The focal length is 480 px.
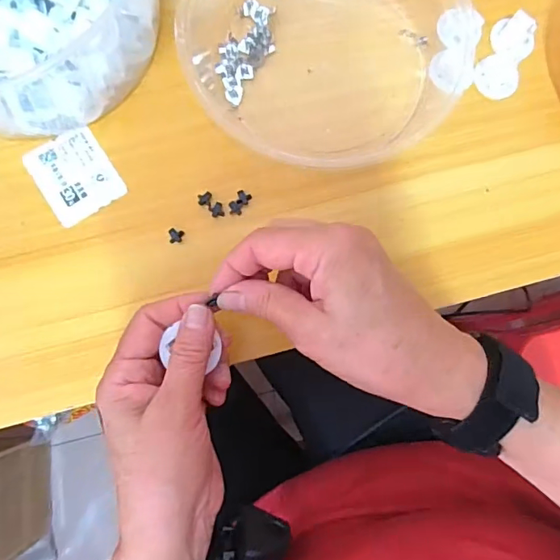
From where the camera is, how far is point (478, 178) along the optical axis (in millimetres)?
346

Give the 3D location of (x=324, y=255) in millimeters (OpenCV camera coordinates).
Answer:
(22, -11, 224)

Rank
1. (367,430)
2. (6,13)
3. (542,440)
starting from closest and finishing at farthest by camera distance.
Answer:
(542,440) → (6,13) → (367,430)

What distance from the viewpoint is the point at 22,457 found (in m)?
0.737

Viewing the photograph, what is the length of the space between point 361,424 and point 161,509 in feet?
0.705

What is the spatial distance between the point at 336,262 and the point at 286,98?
7.30 inches

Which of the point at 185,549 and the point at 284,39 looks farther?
the point at 284,39

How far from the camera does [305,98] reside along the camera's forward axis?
0.357 metres

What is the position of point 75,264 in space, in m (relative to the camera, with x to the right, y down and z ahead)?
(-0.135, -0.010, 0.337)

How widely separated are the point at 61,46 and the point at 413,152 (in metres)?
0.242

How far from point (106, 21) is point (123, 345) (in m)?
0.209

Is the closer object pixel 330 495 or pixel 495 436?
pixel 495 436

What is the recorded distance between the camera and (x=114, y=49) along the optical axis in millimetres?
329

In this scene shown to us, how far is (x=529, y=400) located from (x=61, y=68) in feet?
1.113

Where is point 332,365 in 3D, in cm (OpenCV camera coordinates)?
(2.6, 4.1, 22.8)

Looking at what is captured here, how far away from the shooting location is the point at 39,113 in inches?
13.43

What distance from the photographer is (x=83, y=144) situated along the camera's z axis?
35.3 cm

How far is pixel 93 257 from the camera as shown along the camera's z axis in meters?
0.338

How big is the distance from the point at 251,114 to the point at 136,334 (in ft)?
0.589

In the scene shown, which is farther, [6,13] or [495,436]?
[6,13]

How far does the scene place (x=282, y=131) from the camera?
0.353 m

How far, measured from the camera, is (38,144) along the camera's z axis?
0.352 meters

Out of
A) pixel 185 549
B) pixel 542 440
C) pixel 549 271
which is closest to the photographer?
pixel 542 440
